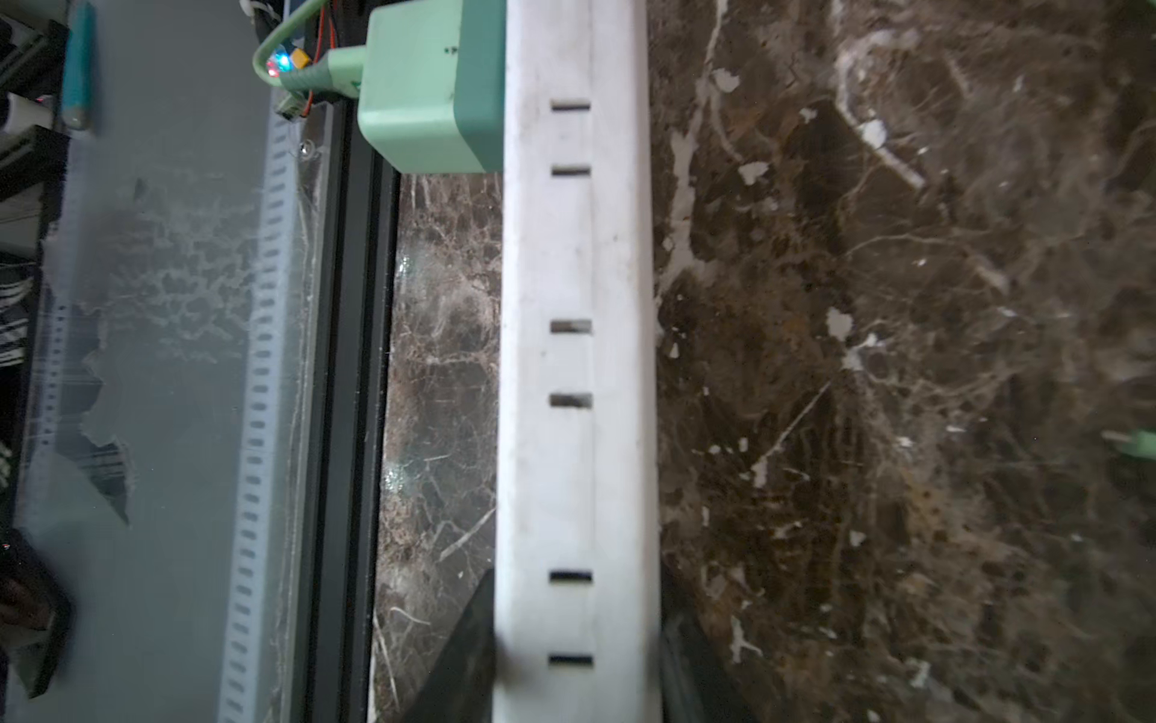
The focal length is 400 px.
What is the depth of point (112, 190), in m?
0.393
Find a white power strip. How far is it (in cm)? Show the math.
Position in the image: (575, 596)
Endpoints: (501, 361), (654, 361)
Span in pixels = 654 − 501 = 153 px
Real span ≈ 2.7 cm
Distance from the camera = focal length × real span / span in pixels = 400 × 2.7 / 153 = 7.1 cm
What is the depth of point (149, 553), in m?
0.314
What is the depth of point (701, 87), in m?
0.167
